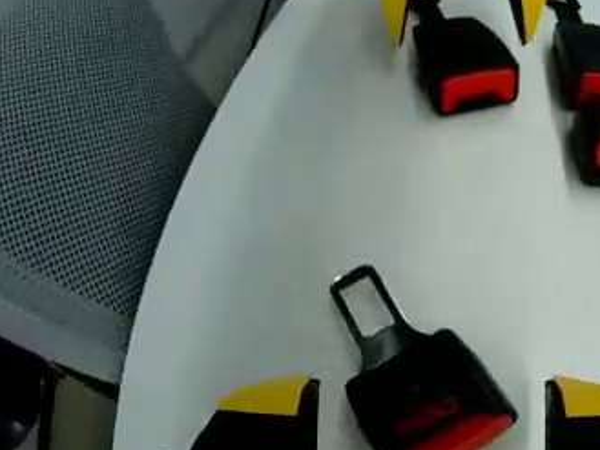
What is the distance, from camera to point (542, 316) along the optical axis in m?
0.141

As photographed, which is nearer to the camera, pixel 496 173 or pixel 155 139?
pixel 496 173

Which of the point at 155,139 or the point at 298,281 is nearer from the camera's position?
the point at 298,281

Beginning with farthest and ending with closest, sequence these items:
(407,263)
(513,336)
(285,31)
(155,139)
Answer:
(285,31) → (155,139) → (407,263) → (513,336)

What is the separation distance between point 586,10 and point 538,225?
0.737 ft

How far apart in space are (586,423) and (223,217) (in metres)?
0.200

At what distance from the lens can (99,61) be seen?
0.227 metres

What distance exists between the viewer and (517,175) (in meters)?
0.175

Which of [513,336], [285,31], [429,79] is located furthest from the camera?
[285,31]

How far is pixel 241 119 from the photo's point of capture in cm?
26.1

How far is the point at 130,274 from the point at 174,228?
46 millimetres

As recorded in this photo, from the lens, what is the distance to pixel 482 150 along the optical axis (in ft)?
0.620

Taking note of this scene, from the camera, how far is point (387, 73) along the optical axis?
24.0cm

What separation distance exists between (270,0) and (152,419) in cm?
36.5

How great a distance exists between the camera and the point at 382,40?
260 mm

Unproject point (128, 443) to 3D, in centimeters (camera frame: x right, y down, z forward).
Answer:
(-10.6, 11.9, 17.8)

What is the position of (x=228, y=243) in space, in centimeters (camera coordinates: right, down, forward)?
(-4.0, 1.0, 21.4)

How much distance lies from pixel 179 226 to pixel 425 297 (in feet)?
0.492

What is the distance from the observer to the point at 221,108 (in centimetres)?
27.5

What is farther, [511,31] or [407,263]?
[511,31]

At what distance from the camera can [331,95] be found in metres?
0.245

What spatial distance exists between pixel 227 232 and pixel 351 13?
211 mm

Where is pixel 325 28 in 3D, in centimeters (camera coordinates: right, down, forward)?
(1.3, -16.0, 29.0)
